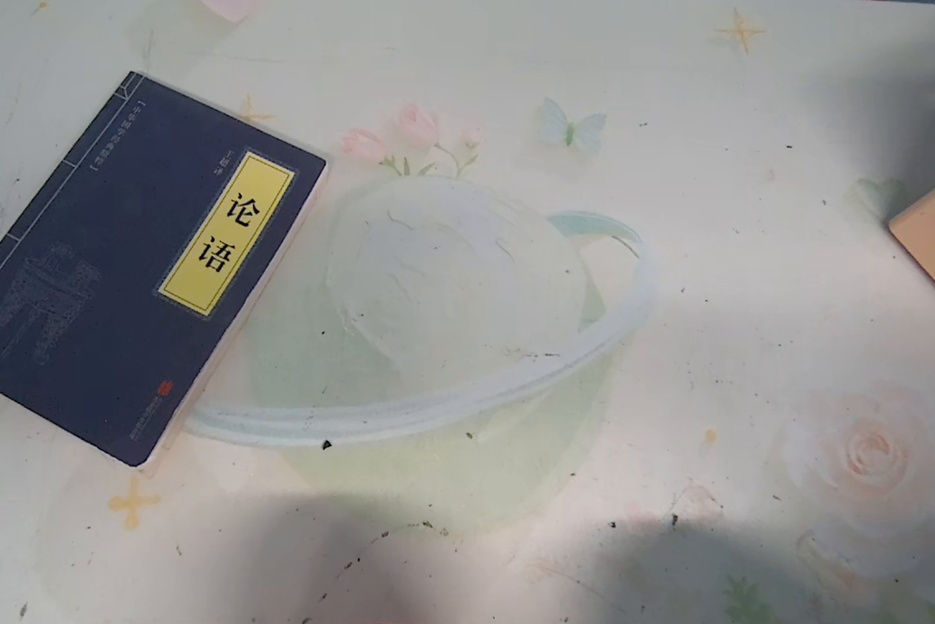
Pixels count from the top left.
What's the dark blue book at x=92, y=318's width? ~12.9cm
